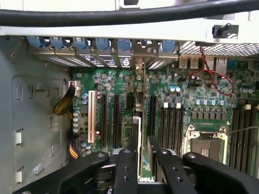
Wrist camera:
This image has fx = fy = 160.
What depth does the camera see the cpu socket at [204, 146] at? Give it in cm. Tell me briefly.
The camera sees the cpu socket at [204, 146] at a depth of 27.5 centimeters.
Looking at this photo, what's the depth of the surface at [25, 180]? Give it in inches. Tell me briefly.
Along the camera's viewing axis, the surface at [25, 180] is 6.4 inches out.
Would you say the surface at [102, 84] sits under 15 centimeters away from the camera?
No.
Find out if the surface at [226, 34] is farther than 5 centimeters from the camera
Yes.
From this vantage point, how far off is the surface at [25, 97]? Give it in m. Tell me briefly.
Relative to the camera, the surface at [25, 97] sits at a depth of 0.158 meters.
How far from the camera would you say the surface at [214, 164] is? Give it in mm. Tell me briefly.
From the lens, the surface at [214, 164] is about 94 millimeters away.
